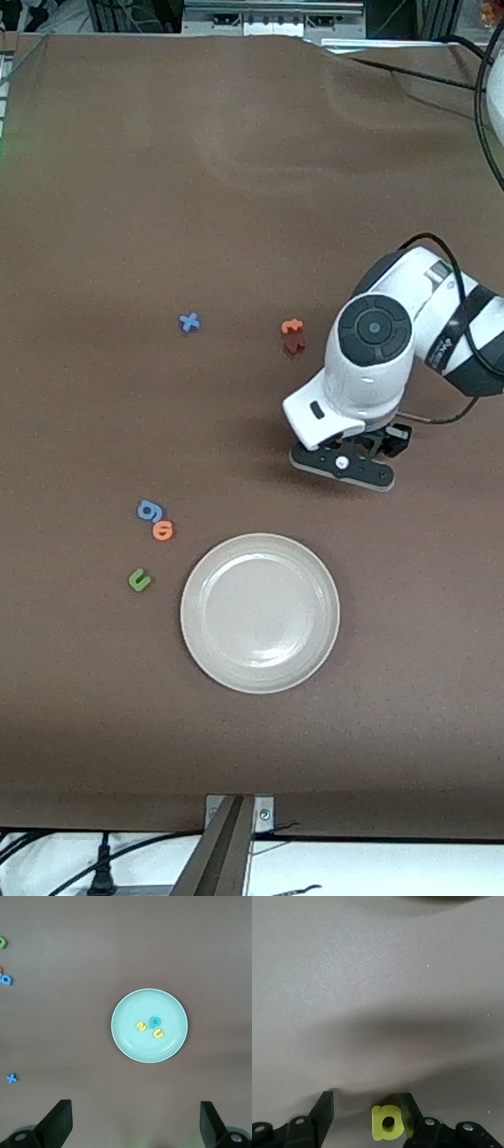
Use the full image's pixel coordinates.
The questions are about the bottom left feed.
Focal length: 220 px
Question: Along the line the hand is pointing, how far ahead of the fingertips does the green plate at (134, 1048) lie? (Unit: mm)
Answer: 433mm.

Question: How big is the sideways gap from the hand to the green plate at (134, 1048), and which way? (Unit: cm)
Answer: Left: 3.5cm.

